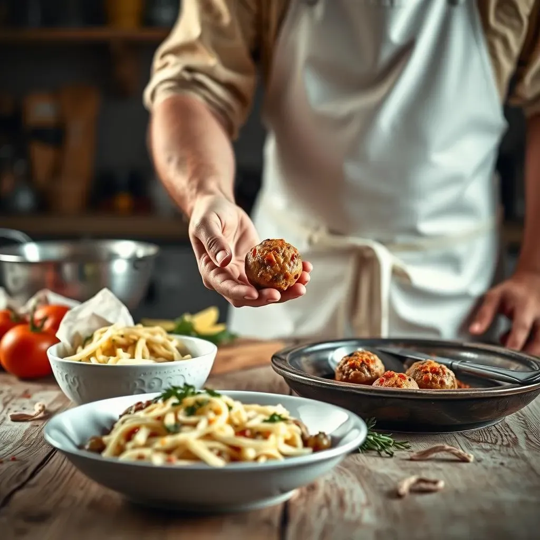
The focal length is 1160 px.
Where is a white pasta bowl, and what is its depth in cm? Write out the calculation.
Location: (206, 477)
Edges: (51, 445), (364, 439)
Size in pixels = sqrt((364 - 51)**2 + (445 - 439)**2) = 313 px
Physical size ~ 23.7 cm
Distance from the camera = focal length * physical size / size in pixels = 1160 * 23.7 / 313 = 87.8 cm
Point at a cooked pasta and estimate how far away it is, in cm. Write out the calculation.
Location: (205, 431)
Edges: (93, 437), (329, 437)
Size in pixels = 329 - 93 = 236 px
Physical size ~ 18.9 cm
Distance from the camera = focal length * physical size / size in pixels = 1160 * 18.9 / 236 = 92.9 cm
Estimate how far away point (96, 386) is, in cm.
112.7
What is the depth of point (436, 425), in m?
1.06
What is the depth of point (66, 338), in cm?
124.1
